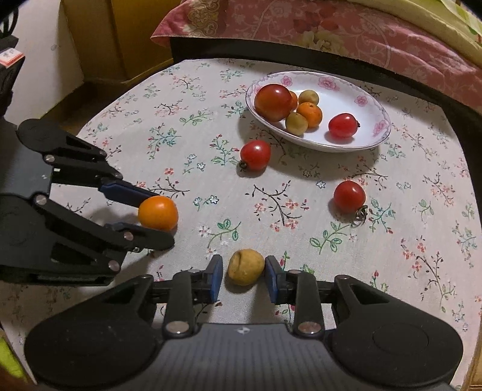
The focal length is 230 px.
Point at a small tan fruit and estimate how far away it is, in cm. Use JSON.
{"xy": [246, 263], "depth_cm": 13.9}
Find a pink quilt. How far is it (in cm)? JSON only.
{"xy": [340, 27], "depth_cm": 25.8}
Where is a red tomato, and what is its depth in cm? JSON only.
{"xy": [273, 98], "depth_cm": 21.3}
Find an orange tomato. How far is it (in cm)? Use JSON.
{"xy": [158, 212], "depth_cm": 16.6}
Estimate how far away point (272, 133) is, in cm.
25.6
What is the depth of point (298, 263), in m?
0.17
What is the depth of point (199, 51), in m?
0.40
